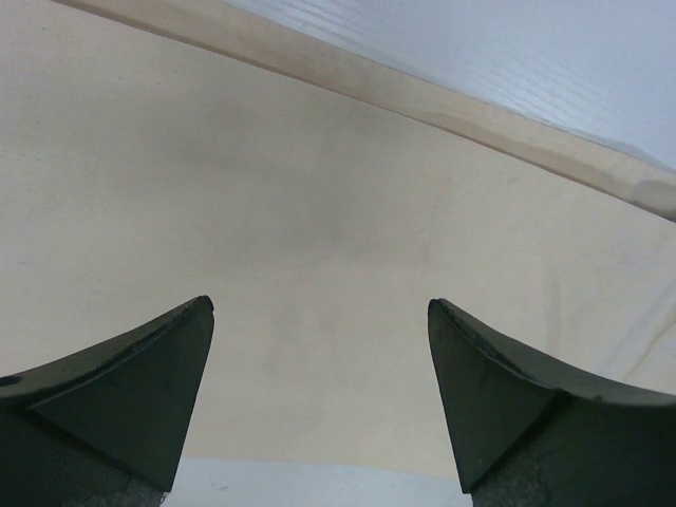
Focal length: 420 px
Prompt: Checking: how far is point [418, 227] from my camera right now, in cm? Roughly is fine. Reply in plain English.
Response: Point [418, 227] sits 25 cm from the camera.

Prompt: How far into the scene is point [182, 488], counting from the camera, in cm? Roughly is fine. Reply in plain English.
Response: The distance between the lens and point [182, 488] is 35 cm.

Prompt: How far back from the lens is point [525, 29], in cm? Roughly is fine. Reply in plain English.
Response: Point [525, 29] lies at roughly 20 cm from the camera.

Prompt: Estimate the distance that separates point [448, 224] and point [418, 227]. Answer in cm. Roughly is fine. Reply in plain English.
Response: The straight-line distance between point [448, 224] and point [418, 227] is 2 cm.

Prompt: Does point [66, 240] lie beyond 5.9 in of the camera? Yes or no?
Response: Yes.

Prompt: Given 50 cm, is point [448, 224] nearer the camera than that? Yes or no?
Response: Yes.

